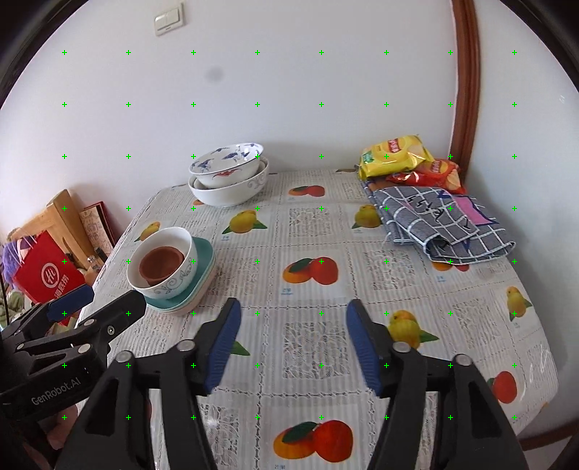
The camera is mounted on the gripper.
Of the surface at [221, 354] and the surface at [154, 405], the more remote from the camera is the surface at [154, 405].
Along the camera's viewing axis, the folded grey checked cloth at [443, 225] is 347 mm out.
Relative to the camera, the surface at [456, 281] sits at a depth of 292 mm.
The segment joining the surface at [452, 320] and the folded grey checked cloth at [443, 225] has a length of 183 mm.
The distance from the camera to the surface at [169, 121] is 492 mm.
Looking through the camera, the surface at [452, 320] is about 247 mm away.
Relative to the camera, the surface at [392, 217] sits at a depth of 369 mm.
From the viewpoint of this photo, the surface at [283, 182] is 553 mm away.
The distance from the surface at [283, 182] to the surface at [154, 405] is 539 mm.
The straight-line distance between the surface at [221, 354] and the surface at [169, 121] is 663 mm.
